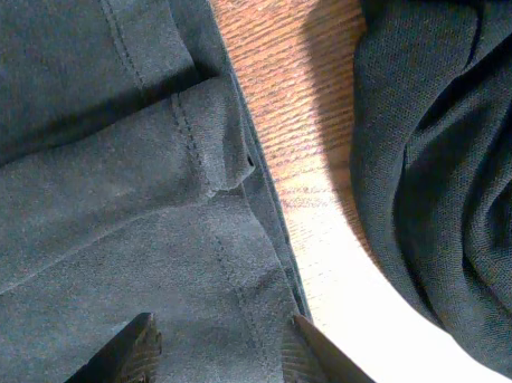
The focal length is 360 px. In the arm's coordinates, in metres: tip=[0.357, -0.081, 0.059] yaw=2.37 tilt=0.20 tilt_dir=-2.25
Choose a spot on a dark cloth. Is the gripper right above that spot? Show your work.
Dark cloth: pixel (466, 149)
Going straight down, the gripper lands at: (222, 247)
Gap right in the picture ≈ 0.086 m
Gap up in the picture ≈ 0.045 m
Picture right, in the arm's axes = (cos(yaw), sin(yaw)) = (cos(2.37), sin(2.37)) = (-0.717, 0.697)
Picture up, in the arm's axes = (-sin(yaw), cos(yaw)) = (-0.697, -0.717)
Move = gap right × picture right + gap up × picture up = 0.086 × (-0.717, 0.697) + 0.045 × (-0.697, -0.717) = (-0.093, 0.028) m
Goal = tip + move = (0.357, -0.081) + (-0.093, 0.028) = (0.264, -0.053) m
Distance to move = √((-0.093)² + 0.028²) = 0.097 m
Lined up (within 0.02 m)? 0.097 ≥ 0.02, so no
